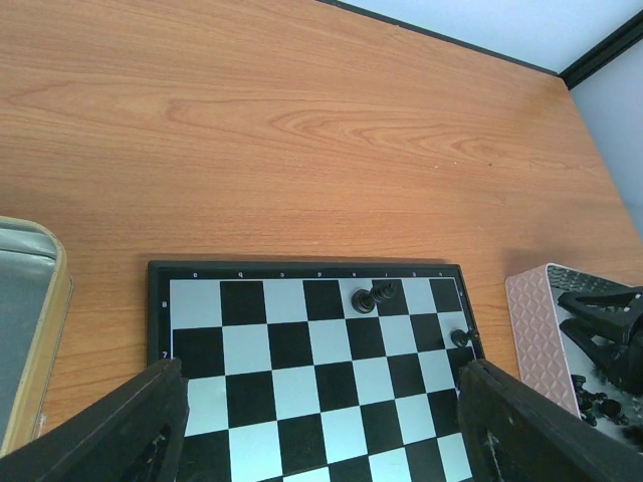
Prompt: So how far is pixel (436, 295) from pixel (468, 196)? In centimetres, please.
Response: 16.1

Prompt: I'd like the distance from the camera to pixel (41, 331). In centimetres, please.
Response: 18.6

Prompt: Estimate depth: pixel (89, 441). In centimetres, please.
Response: 6.0

